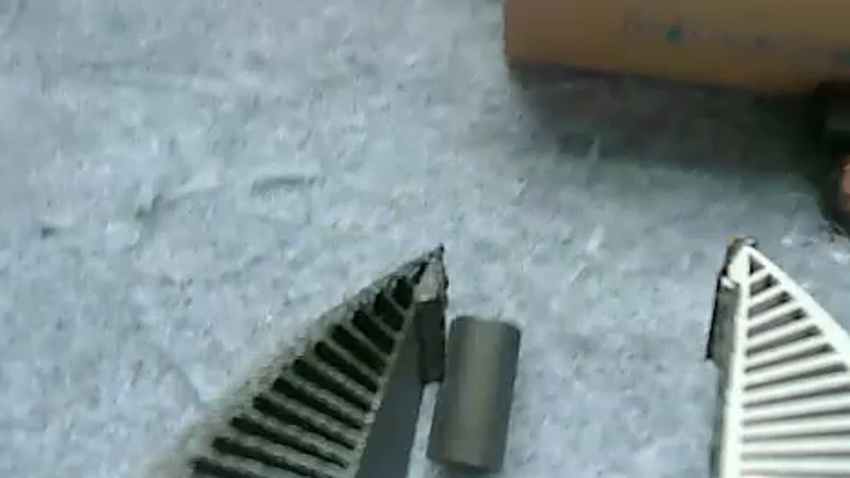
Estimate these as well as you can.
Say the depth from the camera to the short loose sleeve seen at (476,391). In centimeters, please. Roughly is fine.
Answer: 19 cm
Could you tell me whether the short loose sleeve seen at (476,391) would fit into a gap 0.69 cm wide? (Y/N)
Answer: N
